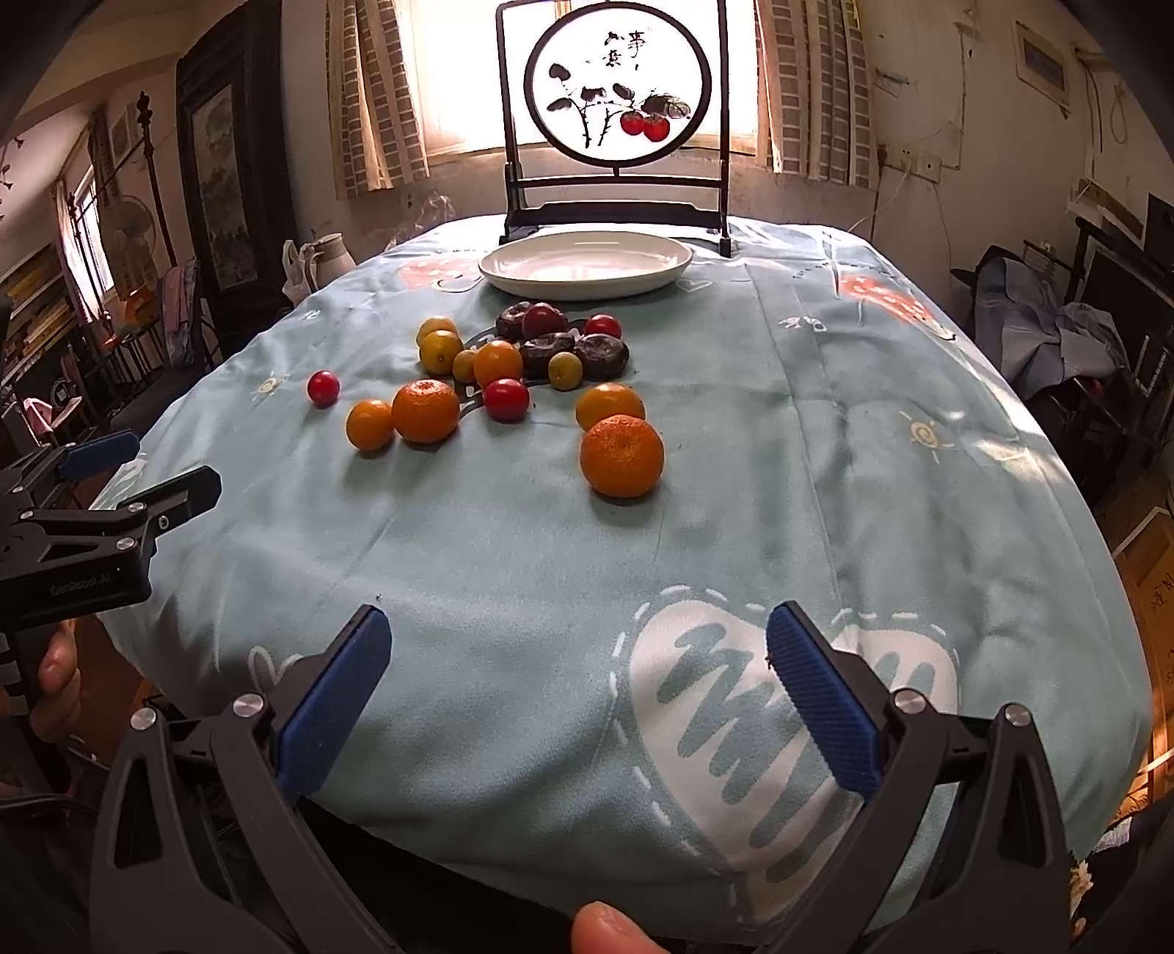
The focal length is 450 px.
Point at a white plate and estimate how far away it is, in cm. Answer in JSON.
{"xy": [556, 266], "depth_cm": 53.8}
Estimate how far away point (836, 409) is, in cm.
28.1
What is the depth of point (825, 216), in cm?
101.5
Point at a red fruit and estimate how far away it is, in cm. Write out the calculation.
Location: (507, 398)
Opposite edges: (483, 400), (529, 400)
Span in the image = 529 - 483 = 46 px
True span ≈ 3.1 cm
Distance from the camera = focal length * true span / span in the image = 450 * 3.1 / 46 = 30.3 cm
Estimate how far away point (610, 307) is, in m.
0.432
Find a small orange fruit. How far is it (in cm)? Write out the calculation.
Location: (621, 452)
Opposite edges: (580, 456), (663, 456)
Span in the image = 663 - 580 = 83 px
True span ≈ 4.4 cm
Distance from the camera = focal length * true span / span in the image = 450 * 4.4 / 83 = 23.9 cm
